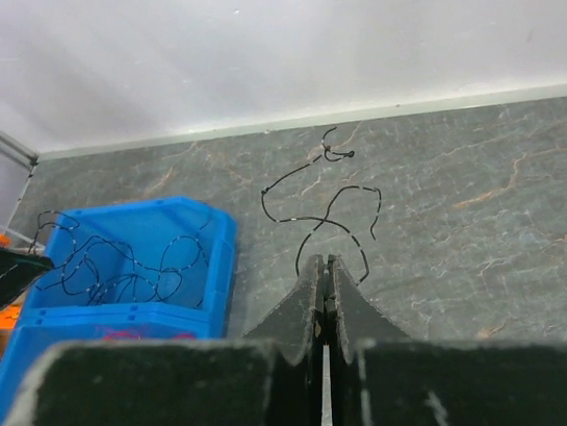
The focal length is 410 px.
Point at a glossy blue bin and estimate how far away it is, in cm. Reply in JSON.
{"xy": [158, 255], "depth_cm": 62.7}
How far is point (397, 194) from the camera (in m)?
0.565
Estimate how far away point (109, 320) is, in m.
0.462
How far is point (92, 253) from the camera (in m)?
0.599
